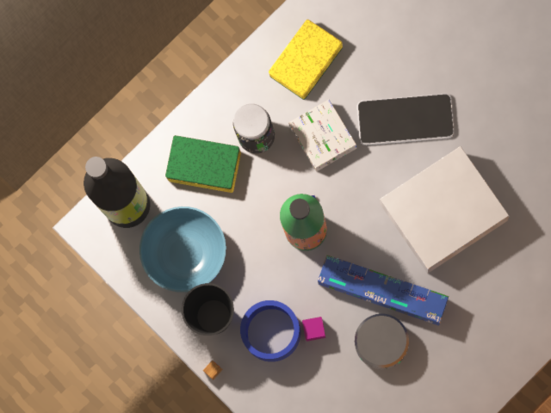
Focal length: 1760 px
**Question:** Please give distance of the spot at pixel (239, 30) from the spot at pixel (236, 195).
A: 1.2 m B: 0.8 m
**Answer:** B

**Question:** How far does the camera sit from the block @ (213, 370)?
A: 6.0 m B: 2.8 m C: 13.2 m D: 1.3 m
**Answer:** B

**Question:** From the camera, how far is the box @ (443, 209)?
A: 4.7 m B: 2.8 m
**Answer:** B

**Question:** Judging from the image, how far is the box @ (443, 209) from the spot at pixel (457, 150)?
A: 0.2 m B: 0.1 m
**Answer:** B

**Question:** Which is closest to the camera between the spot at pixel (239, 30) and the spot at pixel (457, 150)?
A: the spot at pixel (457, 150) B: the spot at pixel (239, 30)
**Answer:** A

